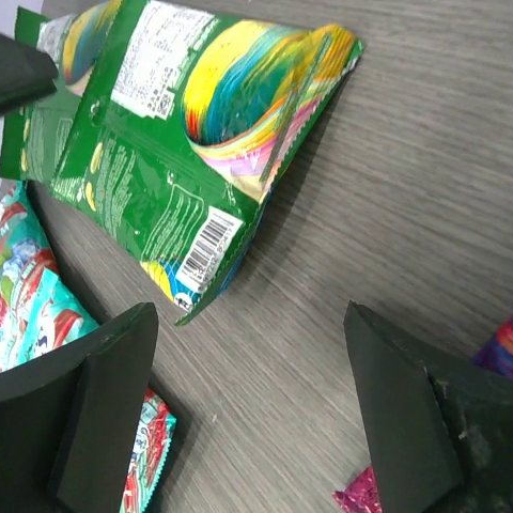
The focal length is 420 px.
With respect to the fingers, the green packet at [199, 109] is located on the left.
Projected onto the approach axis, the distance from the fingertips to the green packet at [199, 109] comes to 3.2 inches.
